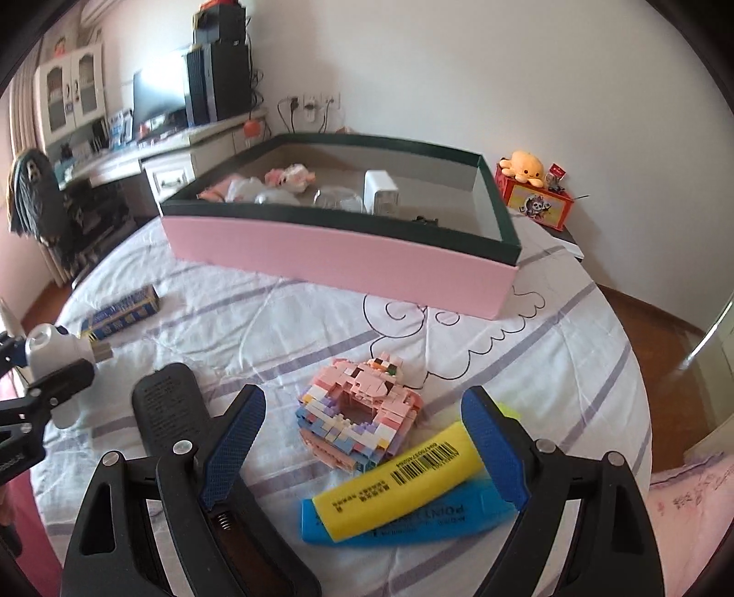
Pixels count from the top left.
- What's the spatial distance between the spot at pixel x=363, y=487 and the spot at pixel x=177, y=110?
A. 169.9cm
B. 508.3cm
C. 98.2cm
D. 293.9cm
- A. 169.9cm
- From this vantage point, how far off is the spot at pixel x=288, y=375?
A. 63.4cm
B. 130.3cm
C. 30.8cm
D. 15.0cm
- D. 15.0cm
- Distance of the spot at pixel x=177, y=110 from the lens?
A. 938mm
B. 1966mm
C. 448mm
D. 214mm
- A. 938mm
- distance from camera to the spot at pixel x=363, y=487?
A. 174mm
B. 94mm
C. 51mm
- B. 94mm
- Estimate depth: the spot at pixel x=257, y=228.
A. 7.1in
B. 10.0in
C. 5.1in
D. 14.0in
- A. 7.1in
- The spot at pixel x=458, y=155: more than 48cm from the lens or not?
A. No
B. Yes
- A. No
